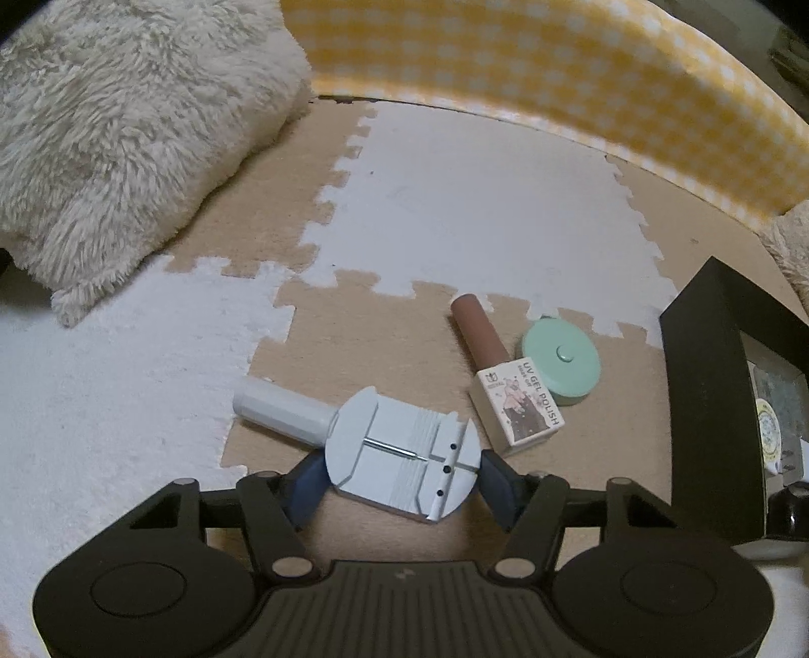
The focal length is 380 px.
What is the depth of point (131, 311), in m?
0.192
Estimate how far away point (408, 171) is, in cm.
28.4
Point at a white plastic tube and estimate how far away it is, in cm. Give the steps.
Position in the image: (299, 416)
Edge pixels: (275, 431), (291, 391)
Apparent span = sqrt((291 - 275)^2 + (431 - 391)^2) = 43 px
Physical span ≈ 1.9 cm
Distance = focal length * physical span / apparent span = 380 * 1.9 / 43 = 16.8 cm
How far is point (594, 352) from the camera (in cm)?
19.4
